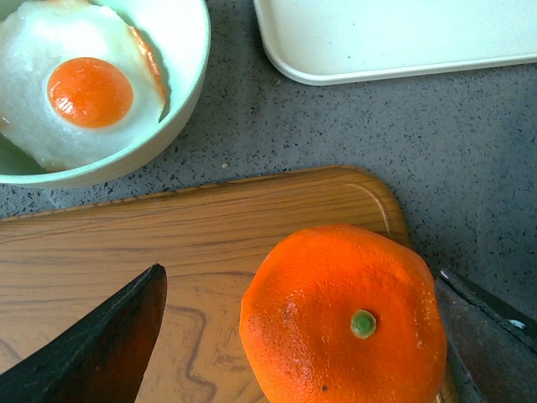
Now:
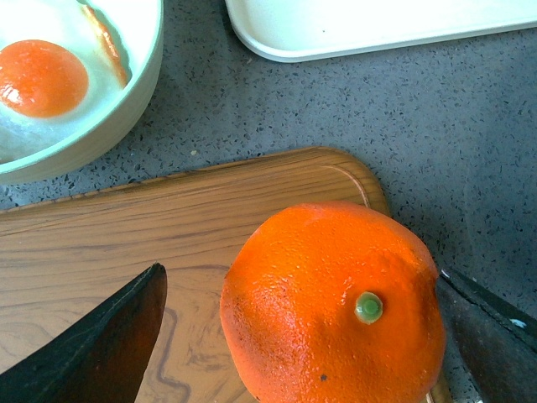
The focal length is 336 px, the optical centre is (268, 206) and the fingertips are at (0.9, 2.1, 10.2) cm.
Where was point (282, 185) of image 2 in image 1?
[307, 199]
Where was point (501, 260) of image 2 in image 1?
[512, 281]
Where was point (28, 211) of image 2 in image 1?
[72, 214]
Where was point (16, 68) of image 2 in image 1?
[72, 83]
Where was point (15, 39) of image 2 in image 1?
[71, 57]
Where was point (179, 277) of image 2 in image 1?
[209, 281]
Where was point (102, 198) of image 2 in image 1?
[141, 204]
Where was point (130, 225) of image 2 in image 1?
[166, 230]
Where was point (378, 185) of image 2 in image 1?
[397, 204]
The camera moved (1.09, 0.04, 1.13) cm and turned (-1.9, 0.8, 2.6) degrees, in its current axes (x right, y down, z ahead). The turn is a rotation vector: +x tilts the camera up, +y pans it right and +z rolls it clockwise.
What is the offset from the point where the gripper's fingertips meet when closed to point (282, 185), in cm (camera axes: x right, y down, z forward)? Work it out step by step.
Match in image 1: (307, 199)
Lens distortion: small
With the camera's turn undone = (307, 199) rotated by (1.9, -0.8, -2.6) degrees = (302, 186)
Disparity in x = 302 − 282 = 20 px
Pixels from centre = 302 − 268 = 34 px
Depth = (focal length × move right − pixels from centre × move ahead) ÷ disparity = (336 × 1.09 − 34 × 1.13) ÷ 20 = (366.24 − 38.42) ÷ 20 = 327.82 ÷ 20 = 16.4 cm
Right of the camera = (x − centre x) × depth ÷ focal length = (282 − 268) × 16.4 ÷ 336 = 0.7 cm
Down from the camera = (y − centre y) × depth ÷ focal length = (185 − 206) × 16.4 ÷ 336 = -1.0 cm
Offset = (right, down, depth) − fingertips = (0.7, -1.0, 16.4) − (0.9, 2.1, 10.2) = (-0.2, -3.1, 6.2) cm
Between the fingers? no
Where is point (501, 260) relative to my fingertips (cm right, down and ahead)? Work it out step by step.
Match in image 1: (512, 281)
Lens distortion: small
With the camera's turn undone = (512, 281) rotated by (1.9, -0.8, -2.6) degrees = (506, 258)
Disparity in x = 506 − 501 = 5 px, too small to triangulate
Estimated depth ≈ 18.3 cm
Right of the camera ≈ 12.9 cm
Down from the camera ≈ 3.0 cm
Offset = (right, down, depth) − fingertips = (12.9, 3.0, 18.3) − (0.9, 2.1, 10.2) = (12.0, 0.9, 8.1) cm
Between the fingers? no
